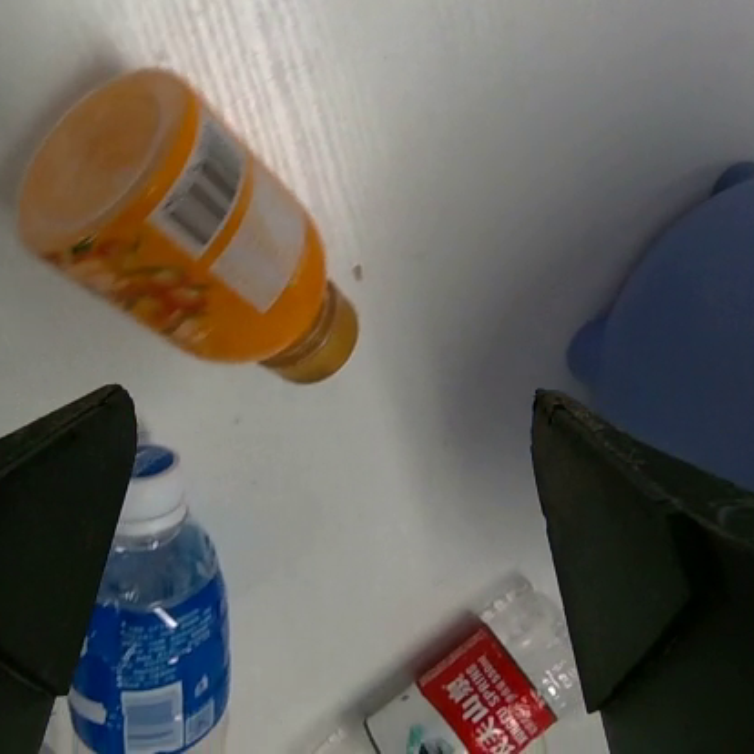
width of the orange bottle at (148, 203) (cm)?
5.5
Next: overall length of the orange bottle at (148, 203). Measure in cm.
11.6
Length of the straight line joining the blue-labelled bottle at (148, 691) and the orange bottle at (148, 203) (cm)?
18.1
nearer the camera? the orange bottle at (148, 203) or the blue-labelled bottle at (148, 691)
orange bottle
